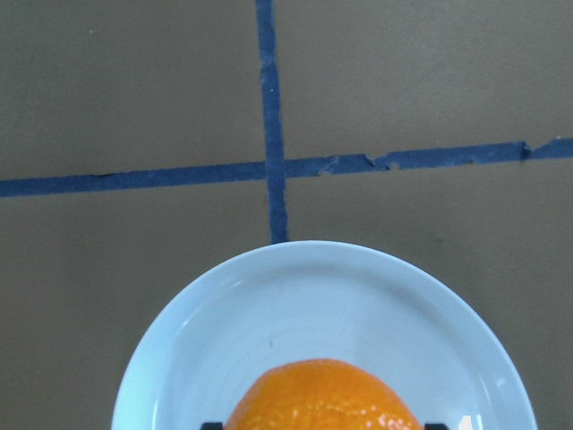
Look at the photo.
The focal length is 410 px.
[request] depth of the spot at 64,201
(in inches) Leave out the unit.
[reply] 8.9
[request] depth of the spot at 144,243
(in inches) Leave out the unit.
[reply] 8.7
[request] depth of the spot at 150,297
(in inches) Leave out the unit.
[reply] 8.5
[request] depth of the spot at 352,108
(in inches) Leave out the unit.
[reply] 8.6
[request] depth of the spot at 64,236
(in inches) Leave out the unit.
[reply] 8.8
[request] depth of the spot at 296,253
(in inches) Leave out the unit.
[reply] 7.7
